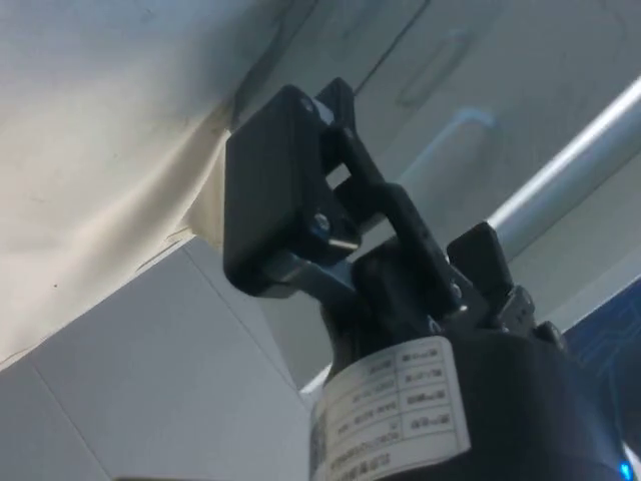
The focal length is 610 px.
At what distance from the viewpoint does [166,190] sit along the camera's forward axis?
23.62 inches

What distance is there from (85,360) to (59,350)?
6.1 cm

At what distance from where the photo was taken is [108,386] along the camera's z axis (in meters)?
1.307

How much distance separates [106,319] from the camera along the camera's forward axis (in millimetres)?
1350

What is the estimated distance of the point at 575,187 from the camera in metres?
0.441

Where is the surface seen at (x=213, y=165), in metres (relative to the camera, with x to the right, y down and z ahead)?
(-0.110, -0.086, 0.613)

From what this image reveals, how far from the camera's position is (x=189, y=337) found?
134.9 centimetres

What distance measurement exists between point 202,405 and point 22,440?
14.46 inches

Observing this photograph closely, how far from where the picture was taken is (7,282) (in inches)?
22.35

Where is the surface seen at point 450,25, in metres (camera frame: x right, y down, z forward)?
(0.096, -0.170, 0.463)

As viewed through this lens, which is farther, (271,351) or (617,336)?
(617,336)

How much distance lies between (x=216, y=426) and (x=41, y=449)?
1.163 ft

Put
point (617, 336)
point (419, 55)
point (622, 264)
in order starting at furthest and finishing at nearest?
point (617, 336)
point (419, 55)
point (622, 264)

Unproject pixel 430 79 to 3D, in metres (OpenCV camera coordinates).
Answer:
(0.083, -0.133, 0.473)

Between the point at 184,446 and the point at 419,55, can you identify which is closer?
the point at 419,55

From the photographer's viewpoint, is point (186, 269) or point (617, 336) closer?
point (186, 269)

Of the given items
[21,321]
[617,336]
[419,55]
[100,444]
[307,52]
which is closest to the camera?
[419,55]

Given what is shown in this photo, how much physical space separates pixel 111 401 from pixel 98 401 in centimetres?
2.7

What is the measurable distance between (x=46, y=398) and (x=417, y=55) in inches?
44.95

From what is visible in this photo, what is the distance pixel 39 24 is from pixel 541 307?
0.389m

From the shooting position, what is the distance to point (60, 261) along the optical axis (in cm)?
59.8

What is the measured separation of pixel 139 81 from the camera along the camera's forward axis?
458 mm

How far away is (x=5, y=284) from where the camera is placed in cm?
56.8
